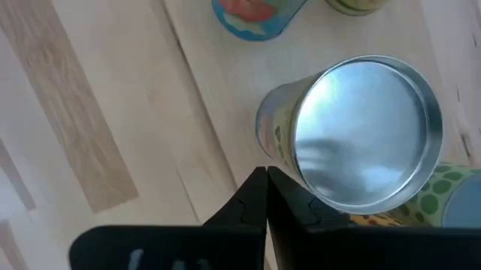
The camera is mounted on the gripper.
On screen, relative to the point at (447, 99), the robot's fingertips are lower.
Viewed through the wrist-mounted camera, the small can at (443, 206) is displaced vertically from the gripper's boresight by 1.8 in down.
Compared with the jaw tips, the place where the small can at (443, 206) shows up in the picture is lower.
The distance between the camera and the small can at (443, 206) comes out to 6.3 in.
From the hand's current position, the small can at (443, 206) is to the right.
